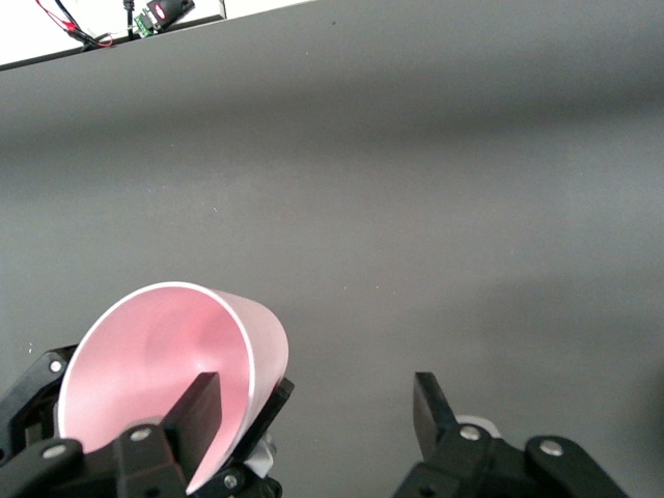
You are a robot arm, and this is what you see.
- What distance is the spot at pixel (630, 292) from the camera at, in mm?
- Along the camera's viewing axis, the spot at pixel (630, 292) is 472 mm out.
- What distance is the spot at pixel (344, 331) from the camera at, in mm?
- Along the camera's viewing axis, the spot at pixel (344, 331) is 538 mm out.
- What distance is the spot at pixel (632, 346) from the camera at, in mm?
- Along the camera's viewing axis, the spot at pixel (632, 346) is 478 mm out.
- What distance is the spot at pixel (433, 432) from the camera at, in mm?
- Along the camera's viewing axis, the spot at pixel (433, 432) is 120 mm out.
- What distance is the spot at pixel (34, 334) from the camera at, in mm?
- Along the camera's viewing axis, the spot at pixel (34, 334) is 628 mm out.
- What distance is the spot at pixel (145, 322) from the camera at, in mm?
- Along the camera's viewing axis, the spot at pixel (145, 322) is 195 mm out.
